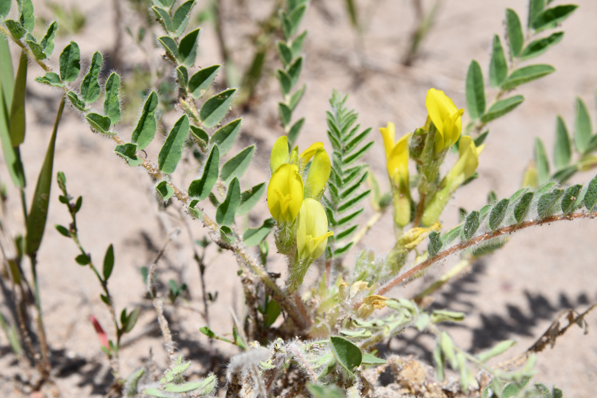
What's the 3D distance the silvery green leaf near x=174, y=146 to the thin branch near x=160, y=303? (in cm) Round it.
about 4cm
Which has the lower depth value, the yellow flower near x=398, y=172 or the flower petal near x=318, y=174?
the flower petal
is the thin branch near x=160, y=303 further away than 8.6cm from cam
yep
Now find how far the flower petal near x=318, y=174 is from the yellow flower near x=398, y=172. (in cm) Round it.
about 3cm
